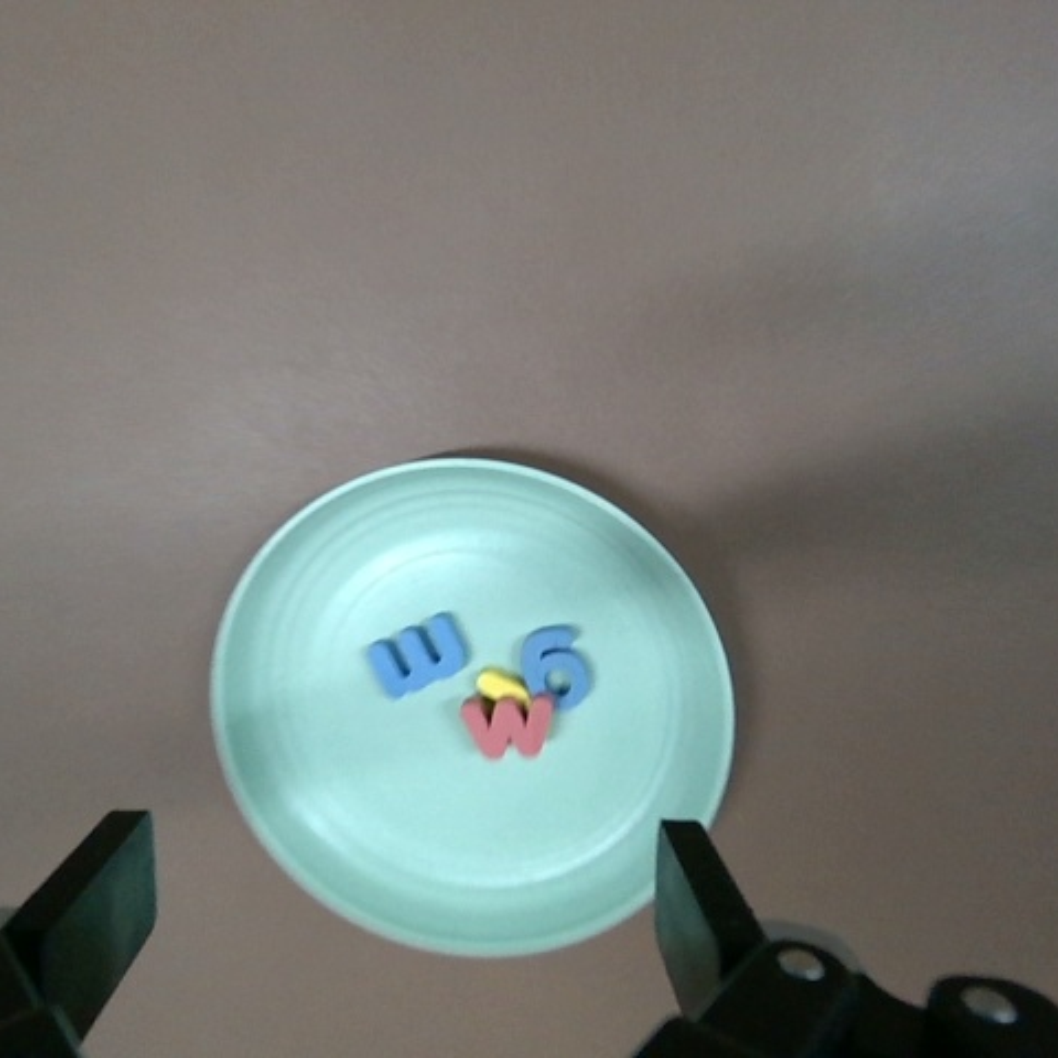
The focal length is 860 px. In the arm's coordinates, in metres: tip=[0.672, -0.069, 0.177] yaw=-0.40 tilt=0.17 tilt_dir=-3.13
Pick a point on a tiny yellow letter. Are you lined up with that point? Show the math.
Tiny yellow letter: at (501, 684)
Where the gripper would land: (504, 626)
Gap right in the picture ≈ -0.001 m
Gap up in the picture ≈ -0.021 m
Picture right, in the arm's axes = (cos(yaw), sin(yaw)) = (cos(-0.40), sin(-0.40)) = (0.921, -0.389)
Picture up, in the arm's axes = (-sin(yaw), cos(yaw)) = (0.389, 0.921)
Move = gap right × picture right + gap up × picture up = -0.001 × (0.921, -0.389) + (-0.021) × (0.389, 0.921) = (-0.009, -0.019) m
New position = tip + move = (0.672, -0.069) + (-0.009, -0.019) = (0.663, -0.088) m
Length of the move = √((-0.009)² + (-0.019)²) = 0.021 m
Lined up (within 0.02 m)? 0.021 ≥ 0.02, so no
